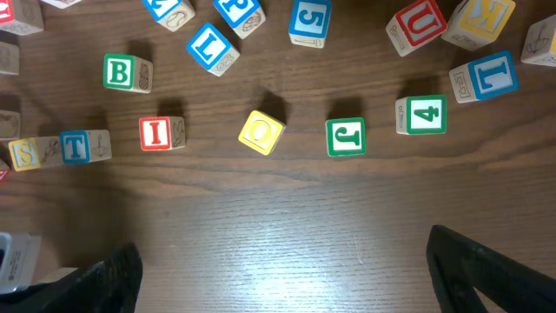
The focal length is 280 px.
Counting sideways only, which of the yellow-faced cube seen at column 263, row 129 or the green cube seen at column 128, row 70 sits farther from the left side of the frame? the yellow-faced cube
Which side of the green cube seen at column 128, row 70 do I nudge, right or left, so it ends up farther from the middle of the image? right
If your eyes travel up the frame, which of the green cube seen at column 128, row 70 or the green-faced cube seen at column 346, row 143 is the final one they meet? the green cube
